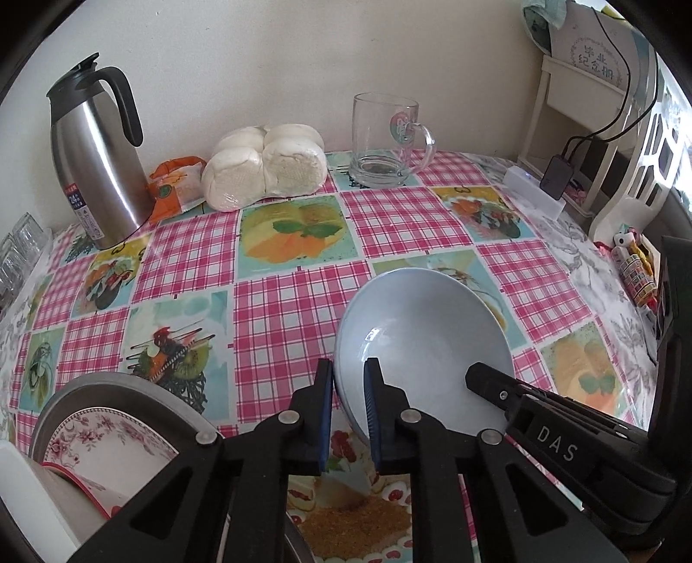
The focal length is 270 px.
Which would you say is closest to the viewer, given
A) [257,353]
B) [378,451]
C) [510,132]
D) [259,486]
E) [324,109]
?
[259,486]

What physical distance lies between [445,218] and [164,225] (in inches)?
14.01

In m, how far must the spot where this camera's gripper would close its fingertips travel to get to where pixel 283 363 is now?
0.073

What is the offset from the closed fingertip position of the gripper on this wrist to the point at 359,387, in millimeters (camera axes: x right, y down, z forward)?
(8, 16, 13)

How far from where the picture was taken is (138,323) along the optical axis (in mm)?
198

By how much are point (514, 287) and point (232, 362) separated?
26.8 centimetres

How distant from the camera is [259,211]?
288mm

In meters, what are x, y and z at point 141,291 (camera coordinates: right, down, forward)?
(-0.215, -0.007, 0.220)

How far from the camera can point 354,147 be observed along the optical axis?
1.002 feet

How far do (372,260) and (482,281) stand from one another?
0.110 meters

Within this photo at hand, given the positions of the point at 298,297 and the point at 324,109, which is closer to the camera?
the point at 298,297

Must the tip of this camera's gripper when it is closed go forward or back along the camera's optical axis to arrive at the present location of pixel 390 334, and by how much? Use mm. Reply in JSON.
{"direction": "forward", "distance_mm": 36}

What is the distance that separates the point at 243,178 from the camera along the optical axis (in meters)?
0.260

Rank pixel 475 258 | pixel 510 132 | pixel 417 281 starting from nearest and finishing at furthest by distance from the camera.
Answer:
pixel 417 281, pixel 475 258, pixel 510 132

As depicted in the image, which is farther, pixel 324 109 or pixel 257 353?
pixel 324 109

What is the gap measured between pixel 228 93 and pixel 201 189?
18.4 cm

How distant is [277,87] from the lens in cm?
31.5

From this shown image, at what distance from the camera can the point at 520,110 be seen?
0.380 meters

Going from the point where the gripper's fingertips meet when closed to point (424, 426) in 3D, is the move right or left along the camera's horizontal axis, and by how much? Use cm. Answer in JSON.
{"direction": "right", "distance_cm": 2.5}

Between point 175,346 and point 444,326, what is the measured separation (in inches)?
8.35

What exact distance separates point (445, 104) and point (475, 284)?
388 millimetres

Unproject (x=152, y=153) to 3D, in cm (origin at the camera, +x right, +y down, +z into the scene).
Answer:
(-34.0, -25.4, 32.4)

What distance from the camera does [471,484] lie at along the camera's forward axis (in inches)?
2.43

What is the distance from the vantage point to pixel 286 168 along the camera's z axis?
0.269 metres

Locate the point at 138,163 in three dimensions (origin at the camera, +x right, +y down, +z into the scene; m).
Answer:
(-0.298, -0.195, 0.260)

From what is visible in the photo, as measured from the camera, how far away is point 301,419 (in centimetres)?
7.9

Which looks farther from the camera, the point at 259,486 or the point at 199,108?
the point at 199,108
